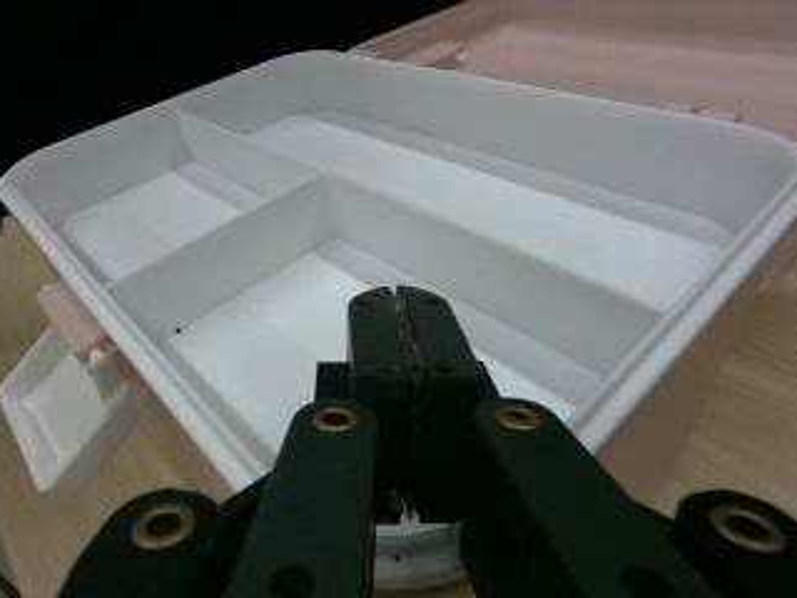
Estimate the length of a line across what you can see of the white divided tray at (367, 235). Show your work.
Physical size ≈ 14.3 cm
Opposite edges: (76, 291), (792, 216)
Apparent size = √((792 - 76)² + (291 - 216)²) = 720 px
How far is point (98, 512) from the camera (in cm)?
23.1
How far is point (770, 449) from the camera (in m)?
0.210
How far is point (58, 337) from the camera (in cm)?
14.6
